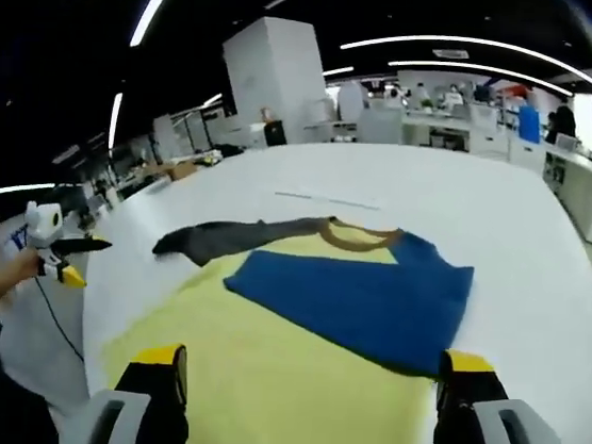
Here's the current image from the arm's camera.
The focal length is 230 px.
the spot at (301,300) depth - 9.5 inches.
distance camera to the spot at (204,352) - 7.9 inches.
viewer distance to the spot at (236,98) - 119.2 inches.
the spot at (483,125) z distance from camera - 53.2 inches.
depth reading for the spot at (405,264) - 9.9 inches.
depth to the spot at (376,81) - 159.5 inches.
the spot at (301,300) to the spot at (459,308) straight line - 6.7 inches.
